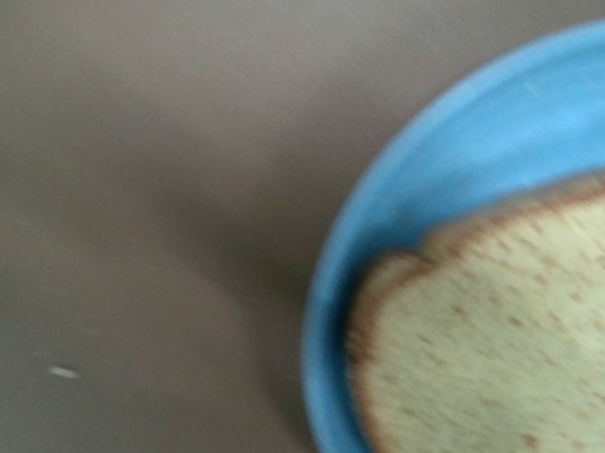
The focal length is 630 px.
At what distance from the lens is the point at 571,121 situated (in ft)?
0.596

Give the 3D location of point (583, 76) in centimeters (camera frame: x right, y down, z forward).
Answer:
(7.9, -4.2, 17.3)

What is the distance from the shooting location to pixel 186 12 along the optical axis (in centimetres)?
18.7

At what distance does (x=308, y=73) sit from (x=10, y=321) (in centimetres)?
13.1

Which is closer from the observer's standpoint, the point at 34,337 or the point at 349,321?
the point at 349,321

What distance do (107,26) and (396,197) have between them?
0.099m

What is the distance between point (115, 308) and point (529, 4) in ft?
0.534

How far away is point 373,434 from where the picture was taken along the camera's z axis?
0.632 feet

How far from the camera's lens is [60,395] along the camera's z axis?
22.4 centimetres

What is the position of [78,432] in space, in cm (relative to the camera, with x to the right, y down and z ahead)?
(-8.1, 7.5, 22.8)

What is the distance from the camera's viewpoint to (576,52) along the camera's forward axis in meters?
0.164

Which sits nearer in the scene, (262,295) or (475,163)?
(475,163)

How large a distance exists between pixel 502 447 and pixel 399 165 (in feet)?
0.316

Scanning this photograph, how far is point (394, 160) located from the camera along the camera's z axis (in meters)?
0.174

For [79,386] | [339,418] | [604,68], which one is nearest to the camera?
[604,68]

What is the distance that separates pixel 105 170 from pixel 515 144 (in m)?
0.127

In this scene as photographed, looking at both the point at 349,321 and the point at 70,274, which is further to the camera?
the point at 70,274

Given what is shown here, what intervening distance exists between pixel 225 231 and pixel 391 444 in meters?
0.086

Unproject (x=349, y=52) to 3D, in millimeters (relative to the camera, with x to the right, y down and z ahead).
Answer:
(14, -52, 187)

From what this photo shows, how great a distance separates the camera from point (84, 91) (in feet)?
0.638

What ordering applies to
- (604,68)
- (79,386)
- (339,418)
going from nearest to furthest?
(604,68)
(339,418)
(79,386)

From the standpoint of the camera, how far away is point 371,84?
7.46 inches

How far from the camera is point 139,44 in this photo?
19.0cm
